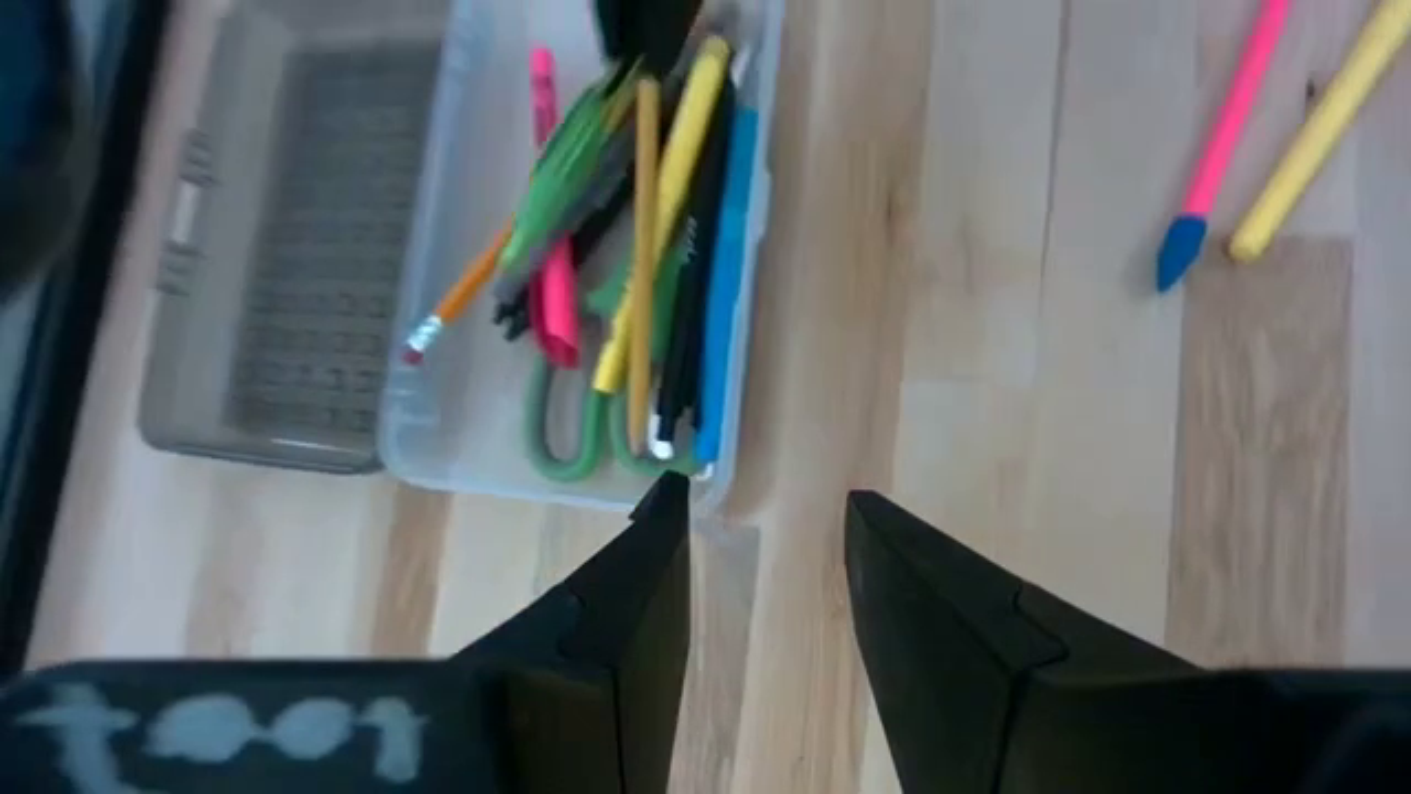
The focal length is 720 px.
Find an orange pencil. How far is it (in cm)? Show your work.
Pixel: (477, 276)
Opposite edges: (404, 361), (507, 242)
Size in pixels = √((507 - 404)² + (361 - 242)²) = 157 px
Actual size ≈ 5.8 cm
Depth = focal length × actual size / size in pixels = 720 × 5.8 / 157 = 26.6 cm
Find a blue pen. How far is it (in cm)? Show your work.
Pixel: (728, 263)
Opposite edges: (704, 464), (745, 109)
Size in pixels = √((745 - 704)² + (464 - 109)²) = 357 px
Actual size ≈ 13.2 cm
Depth = focal length × actual size / size in pixels = 720 × 13.2 / 357 = 26.6 cm
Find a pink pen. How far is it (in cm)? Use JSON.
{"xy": [556, 283], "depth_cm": 26.8}
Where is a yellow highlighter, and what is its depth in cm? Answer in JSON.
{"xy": [1339, 111], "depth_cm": 22.6}
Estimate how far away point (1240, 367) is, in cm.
22.7
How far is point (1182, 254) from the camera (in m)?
0.229
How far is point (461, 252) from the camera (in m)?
0.294
